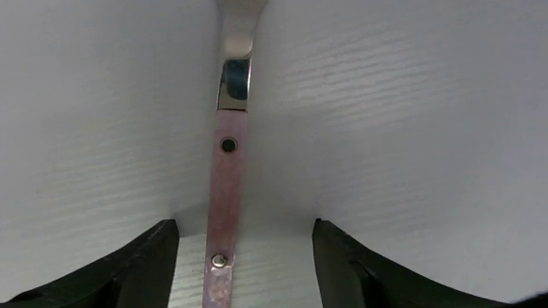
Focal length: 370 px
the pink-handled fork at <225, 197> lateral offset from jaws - 0.7 centimeters to the left.
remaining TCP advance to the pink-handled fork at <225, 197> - 0.5 centimeters.
